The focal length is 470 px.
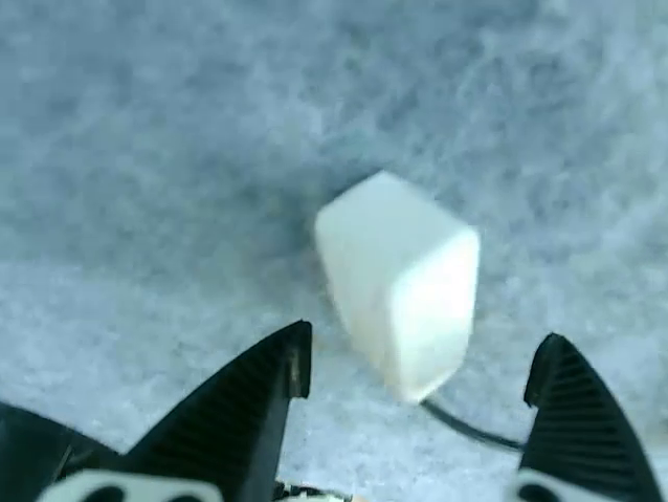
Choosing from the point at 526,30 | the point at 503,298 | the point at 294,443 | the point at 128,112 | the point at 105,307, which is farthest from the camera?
the point at 294,443

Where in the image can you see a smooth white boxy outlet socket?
(402, 277)

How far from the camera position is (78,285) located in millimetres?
151

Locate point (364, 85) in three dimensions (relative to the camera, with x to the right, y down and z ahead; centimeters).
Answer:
(0.6, -3.4, 9.6)

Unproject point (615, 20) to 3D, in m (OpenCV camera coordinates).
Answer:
(0.050, -0.041, 0.083)

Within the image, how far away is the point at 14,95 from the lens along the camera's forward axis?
107 mm

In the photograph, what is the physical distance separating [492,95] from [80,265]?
0.124 meters

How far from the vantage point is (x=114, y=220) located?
5.11 inches

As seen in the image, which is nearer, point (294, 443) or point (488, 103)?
point (488, 103)

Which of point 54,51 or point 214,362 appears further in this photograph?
point 214,362

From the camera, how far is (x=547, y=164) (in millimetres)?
103

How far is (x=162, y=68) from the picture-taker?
0.099 m

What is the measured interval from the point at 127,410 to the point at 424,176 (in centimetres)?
17.2

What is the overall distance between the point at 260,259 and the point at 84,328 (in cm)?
7.8

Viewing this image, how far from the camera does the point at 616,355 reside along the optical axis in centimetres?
14.4

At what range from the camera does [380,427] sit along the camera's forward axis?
0.629 ft

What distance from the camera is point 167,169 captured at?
116mm

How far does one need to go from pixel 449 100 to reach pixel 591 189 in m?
0.040
